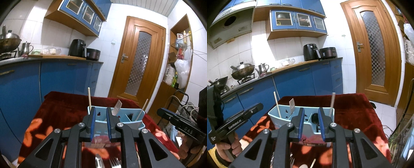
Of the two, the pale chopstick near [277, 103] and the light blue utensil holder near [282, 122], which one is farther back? The pale chopstick.
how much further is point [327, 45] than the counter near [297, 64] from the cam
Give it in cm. 64.8 centimetres.
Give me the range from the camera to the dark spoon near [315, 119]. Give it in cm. 21.7 centimetres.
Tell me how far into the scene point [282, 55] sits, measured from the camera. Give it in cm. 115.0 centimetres.
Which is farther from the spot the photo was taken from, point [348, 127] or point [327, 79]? Point [327, 79].
